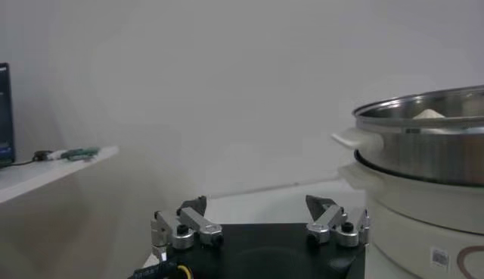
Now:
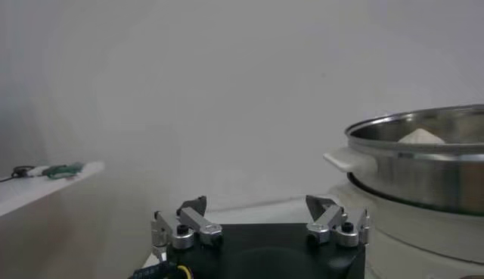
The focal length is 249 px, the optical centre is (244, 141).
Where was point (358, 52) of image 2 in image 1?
[368, 35]
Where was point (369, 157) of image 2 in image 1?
[376, 135]
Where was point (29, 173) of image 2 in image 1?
[49, 156]
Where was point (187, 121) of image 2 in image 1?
[196, 107]
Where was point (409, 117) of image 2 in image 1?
[418, 100]
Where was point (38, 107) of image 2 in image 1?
[53, 94]
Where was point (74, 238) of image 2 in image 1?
[91, 220]
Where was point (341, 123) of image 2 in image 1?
[349, 107]
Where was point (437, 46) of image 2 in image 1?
[449, 27]
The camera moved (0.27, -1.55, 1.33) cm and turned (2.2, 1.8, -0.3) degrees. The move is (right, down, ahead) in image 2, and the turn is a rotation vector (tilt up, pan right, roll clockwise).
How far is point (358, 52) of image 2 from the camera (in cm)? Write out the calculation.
Match in image 1: (368, 35)
Lens distortion: small
With the camera's turn undone = (368, 35) rotated by (-2.2, -1.8, 0.3) degrees = (357, 48)
Disparity in y = 48 − 52 = -4 px, too small to triangulate
Estimated depth ≈ 63.3 cm
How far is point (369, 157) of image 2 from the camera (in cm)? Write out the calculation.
Match in image 1: (376, 135)
Lens distortion: small
With the camera's turn undone = (376, 135) rotated by (-2.2, -1.8, 0.3) degrees = (366, 145)
Disparity in y = 145 − 157 = -12 px
Pixels from centre = 145 − 141 = 4 px
Depth = (focal length × move down − pixels from centre × move ahead) / disparity = (249 × (-1.55) − 4 × 1.33) / (-12) = (-385.95 − 5.32) / (-12) = -391.27 / (-12) = 32.6 cm
